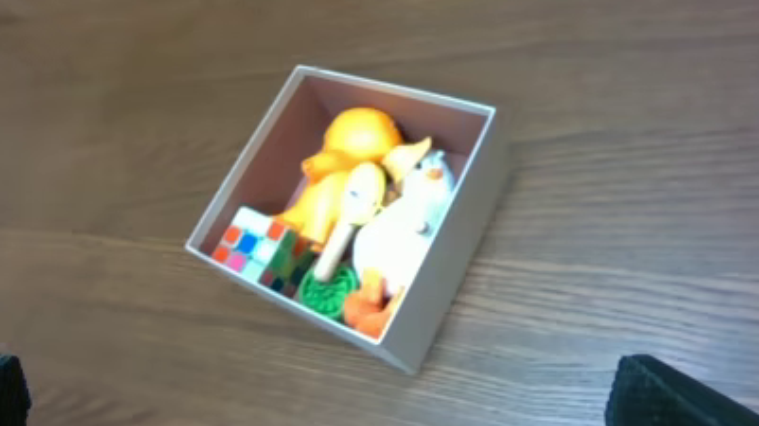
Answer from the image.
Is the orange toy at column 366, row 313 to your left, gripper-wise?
no

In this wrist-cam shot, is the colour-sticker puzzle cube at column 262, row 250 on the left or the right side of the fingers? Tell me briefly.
Hmm, left.

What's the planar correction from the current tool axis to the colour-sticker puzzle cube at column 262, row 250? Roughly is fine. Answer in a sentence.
Move 41 millimetres left and 204 millimetres down.

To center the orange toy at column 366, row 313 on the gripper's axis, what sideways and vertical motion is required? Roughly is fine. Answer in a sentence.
Go 41 millimetres right and 222 millimetres down.

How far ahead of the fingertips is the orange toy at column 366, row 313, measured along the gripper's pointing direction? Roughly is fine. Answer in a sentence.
That'd be 304 millimetres.

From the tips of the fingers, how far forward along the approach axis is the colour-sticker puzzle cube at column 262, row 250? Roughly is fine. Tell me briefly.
Around 362 millimetres to go.

